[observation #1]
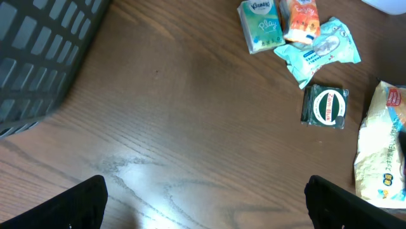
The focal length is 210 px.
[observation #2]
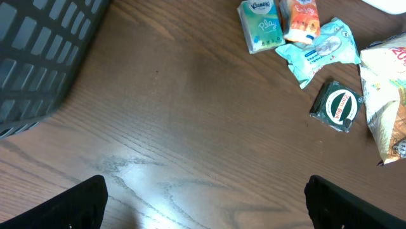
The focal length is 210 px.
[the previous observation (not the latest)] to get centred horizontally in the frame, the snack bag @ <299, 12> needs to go left.
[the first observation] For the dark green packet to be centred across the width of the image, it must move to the left.
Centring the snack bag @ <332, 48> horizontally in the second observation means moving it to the left.
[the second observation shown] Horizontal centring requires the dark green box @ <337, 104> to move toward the left.
